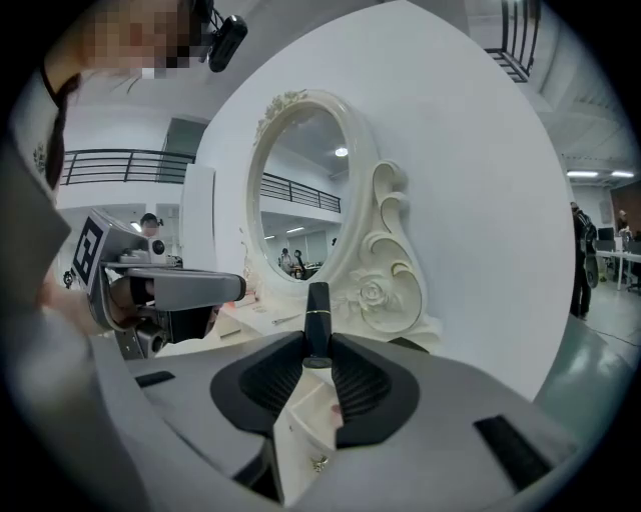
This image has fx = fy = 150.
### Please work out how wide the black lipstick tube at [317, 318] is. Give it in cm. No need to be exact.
2 cm

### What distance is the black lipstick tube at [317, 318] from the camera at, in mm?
113 mm

